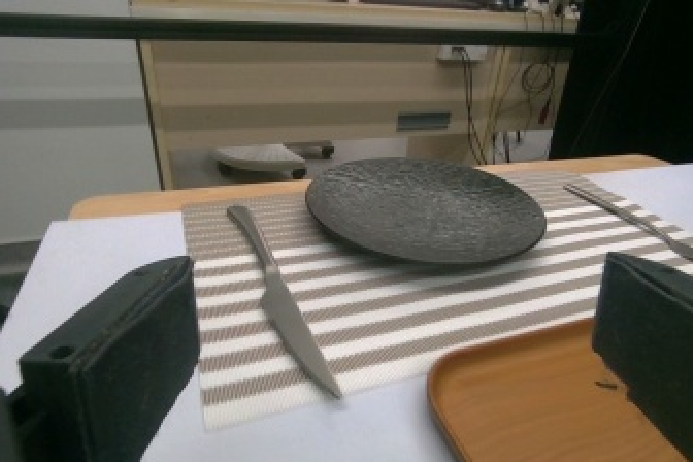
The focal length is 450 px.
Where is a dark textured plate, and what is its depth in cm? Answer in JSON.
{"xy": [423, 211], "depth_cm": 41.0}
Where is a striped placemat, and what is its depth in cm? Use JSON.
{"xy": [392, 312], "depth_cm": 29.2}
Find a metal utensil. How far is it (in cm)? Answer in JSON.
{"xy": [681, 248], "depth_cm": 39.4}
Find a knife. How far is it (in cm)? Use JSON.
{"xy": [277, 302], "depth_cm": 29.2}
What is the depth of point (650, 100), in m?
1.380
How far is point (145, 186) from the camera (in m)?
1.362
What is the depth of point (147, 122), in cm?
127.3
